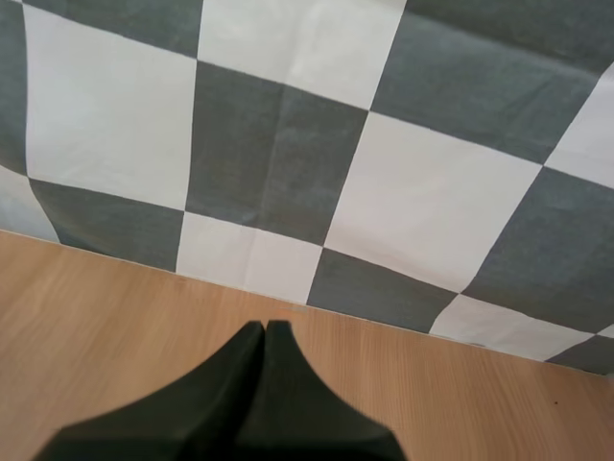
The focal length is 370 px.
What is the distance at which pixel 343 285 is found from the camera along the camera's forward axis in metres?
0.43

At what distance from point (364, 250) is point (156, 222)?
22.9 centimetres

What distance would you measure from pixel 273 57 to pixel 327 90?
53 mm

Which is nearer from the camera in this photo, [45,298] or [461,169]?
[461,169]

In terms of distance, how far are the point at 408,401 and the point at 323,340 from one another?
10.8 centimetres

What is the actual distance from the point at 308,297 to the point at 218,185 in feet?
0.55

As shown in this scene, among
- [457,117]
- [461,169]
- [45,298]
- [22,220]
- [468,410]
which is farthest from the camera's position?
[22,220]

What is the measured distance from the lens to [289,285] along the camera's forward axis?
438 mm

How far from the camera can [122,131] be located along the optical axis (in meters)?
0.36

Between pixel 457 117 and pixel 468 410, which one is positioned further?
pixel 468 410

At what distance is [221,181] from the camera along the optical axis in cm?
38.3

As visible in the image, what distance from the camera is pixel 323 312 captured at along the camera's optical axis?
0.44m

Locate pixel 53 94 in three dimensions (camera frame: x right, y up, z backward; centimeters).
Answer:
(-24.1, 13.2, -34.7)

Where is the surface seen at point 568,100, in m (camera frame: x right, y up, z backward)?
(0.205, 0.106, -0.291)

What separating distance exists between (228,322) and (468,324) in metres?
0.28

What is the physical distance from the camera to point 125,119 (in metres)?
0.35

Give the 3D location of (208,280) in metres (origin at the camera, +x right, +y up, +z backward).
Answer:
(-0.118, -0.054, -0.435)

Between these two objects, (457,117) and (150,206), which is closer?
(457,117)

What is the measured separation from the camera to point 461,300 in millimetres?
413

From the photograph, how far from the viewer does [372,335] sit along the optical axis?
437mm

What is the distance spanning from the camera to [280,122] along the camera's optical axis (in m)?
0.34

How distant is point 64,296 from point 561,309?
518 mm

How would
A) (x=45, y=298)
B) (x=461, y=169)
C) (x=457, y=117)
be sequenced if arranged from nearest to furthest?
(x=457, y=117), (x=461, y=169), (x=45, y=298)
